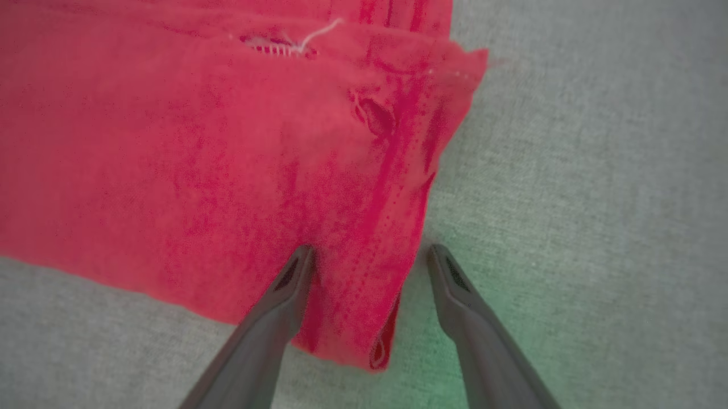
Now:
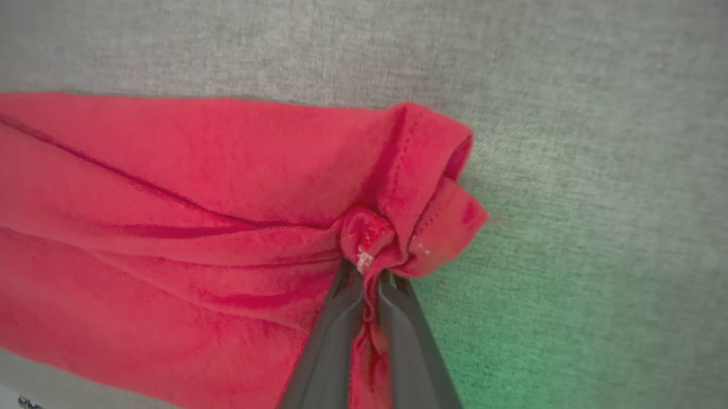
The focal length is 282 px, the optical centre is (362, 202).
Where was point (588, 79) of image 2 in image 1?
[483, 267]
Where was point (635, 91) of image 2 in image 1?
[516, 279]
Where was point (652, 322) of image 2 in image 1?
out of view
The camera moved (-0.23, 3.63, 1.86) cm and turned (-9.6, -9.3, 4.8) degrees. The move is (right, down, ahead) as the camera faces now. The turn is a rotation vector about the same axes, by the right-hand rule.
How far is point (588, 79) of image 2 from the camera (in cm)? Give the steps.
Match in image 1: (483, 267)
Lens distortion: too large to triangulate
Estimated depth ≈ 7.5 cm
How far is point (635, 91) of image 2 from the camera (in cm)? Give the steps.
Match in image 1: (516, 279)
Lens distortion: too large to triangulate
Estimated depth ≈ 7.3 cm
